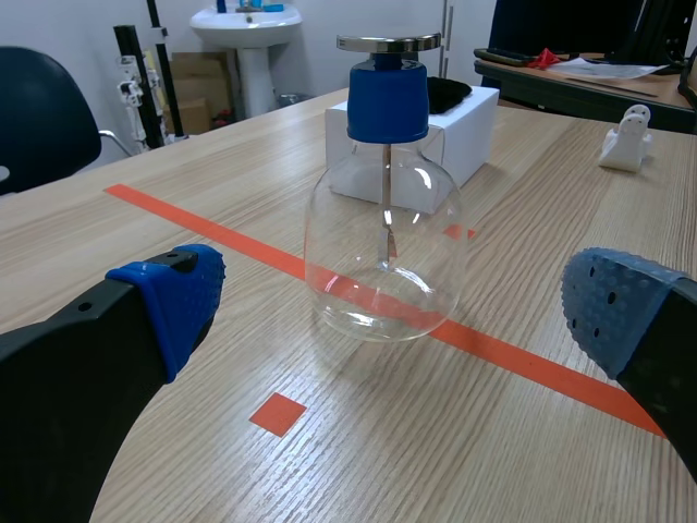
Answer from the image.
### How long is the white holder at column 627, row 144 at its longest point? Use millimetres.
Best guess, 70 mm.

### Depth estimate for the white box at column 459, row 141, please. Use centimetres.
37 cm from the camera.

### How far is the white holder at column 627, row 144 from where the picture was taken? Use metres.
Roughly 0.45 m.

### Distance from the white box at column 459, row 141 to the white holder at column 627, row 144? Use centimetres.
Straight line: 22 cm.

